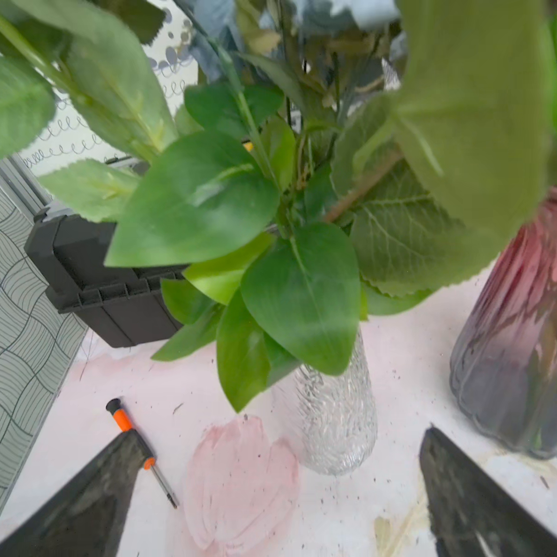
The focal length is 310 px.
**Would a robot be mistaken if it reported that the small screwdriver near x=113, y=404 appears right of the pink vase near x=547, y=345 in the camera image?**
yes

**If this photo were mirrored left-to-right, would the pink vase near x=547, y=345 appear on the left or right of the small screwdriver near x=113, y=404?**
left

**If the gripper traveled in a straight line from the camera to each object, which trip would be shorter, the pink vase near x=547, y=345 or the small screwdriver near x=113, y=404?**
the pink vase

